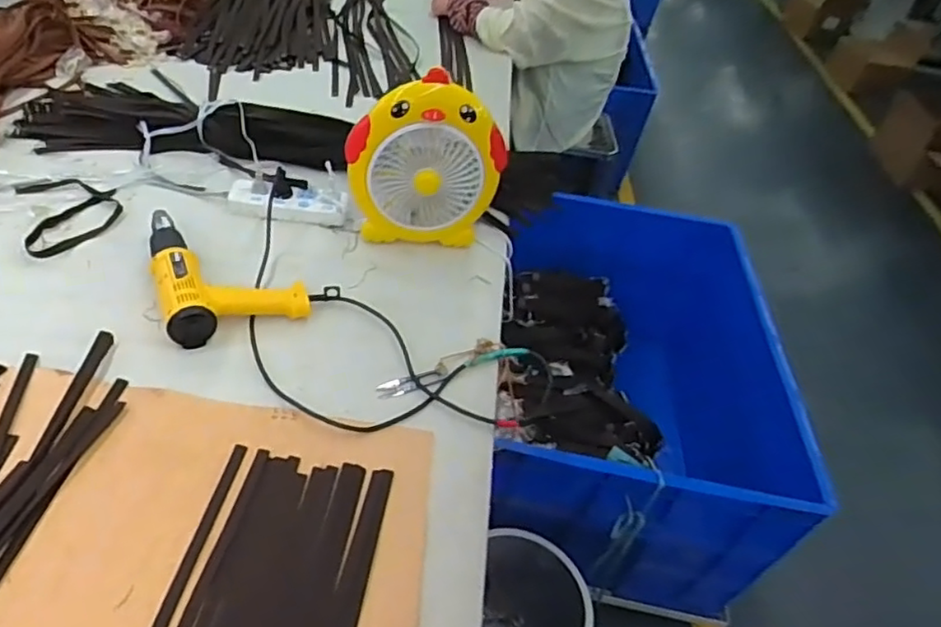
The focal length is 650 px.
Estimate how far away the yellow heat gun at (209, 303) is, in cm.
99.9
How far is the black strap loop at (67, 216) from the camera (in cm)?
109.5
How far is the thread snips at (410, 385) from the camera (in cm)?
88.9
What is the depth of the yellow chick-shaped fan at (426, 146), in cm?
104.5
